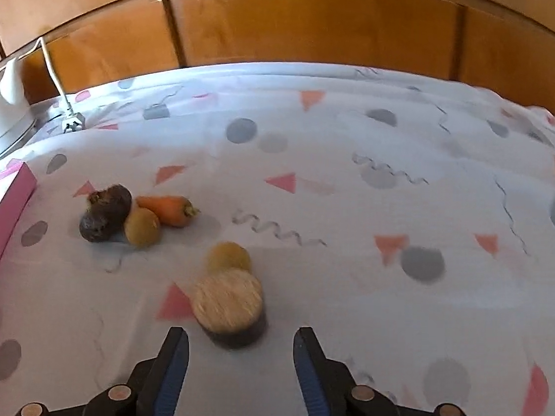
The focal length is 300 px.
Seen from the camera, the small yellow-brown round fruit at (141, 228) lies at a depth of 19.0 cm.
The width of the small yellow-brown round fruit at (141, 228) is 2.5 cm.
